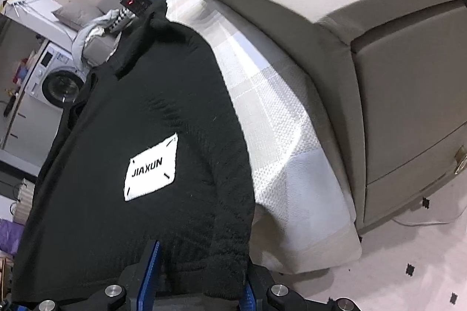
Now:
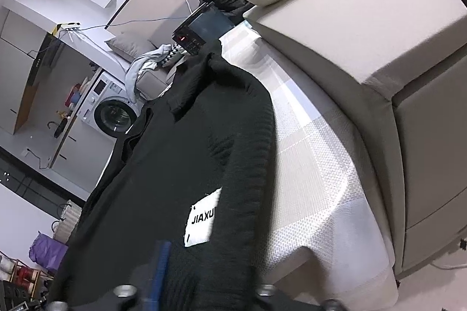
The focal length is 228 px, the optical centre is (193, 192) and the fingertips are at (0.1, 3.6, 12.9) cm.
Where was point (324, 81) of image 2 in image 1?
[274, 31]
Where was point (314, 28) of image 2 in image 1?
out of view
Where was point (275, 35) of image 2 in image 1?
out of view
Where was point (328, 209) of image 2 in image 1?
[280, 161]
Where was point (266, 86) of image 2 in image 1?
[209, 40]
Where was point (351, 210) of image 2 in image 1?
[306, 162]
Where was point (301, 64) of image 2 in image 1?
[251, 16]
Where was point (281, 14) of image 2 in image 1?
out of view
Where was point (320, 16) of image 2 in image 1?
out of view
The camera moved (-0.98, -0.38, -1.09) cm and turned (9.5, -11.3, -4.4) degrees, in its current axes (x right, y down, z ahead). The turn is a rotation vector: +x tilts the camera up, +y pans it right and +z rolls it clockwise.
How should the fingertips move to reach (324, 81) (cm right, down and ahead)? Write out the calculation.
Same point in image 1: (274, 31)
Lens distortion: too large to triangulate
Depth ≈ 13.7 cm
Right of the camera ≈ 10.0 cm
Down from the camera ≈ -8.5 cm
From the fingertips = (right, down, depth) - fingertips = (10.0, -8.5, 13.7) - (0.1, 3.6, 12.9) = (9.9, -12.1, 0.8) cm
Between the fingers? no
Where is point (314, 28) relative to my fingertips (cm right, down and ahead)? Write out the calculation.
Same point in image 1: out of view, so can't triangulate
Depth ≈ 11.7 cm
Right of the camera ≈ 8.9 cm
Down from the camera ≈ -12.1 cm
From the fingertips = (right, down, depth) - fingertips = (8.9, -12.1, 11.7) - (0.1, 3.6, 12.9) = (8.8, -15.7, -1.2) cm
Between the fingers? no
